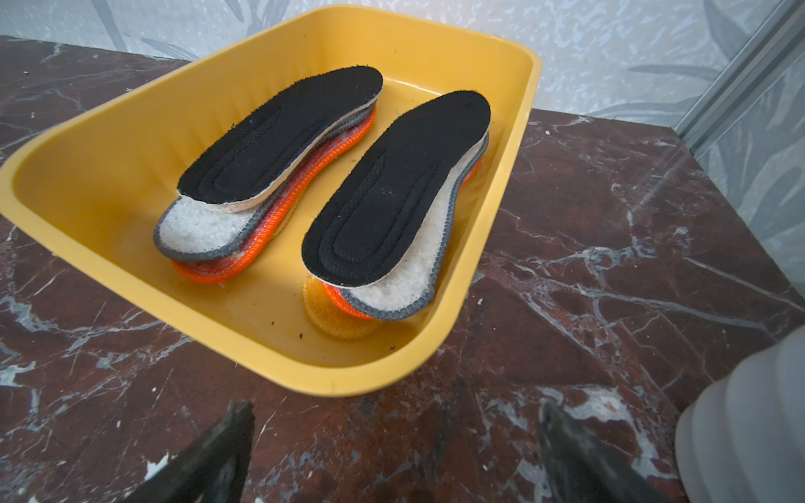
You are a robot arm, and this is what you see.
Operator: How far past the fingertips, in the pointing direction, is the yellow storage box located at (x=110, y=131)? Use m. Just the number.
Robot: 0.131
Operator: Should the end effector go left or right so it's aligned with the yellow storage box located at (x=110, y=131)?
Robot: left
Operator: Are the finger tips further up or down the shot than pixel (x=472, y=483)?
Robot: up
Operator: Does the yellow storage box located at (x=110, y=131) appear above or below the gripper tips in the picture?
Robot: above
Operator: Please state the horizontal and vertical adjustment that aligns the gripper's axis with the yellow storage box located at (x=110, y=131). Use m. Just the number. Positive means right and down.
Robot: -0.184, -0.072
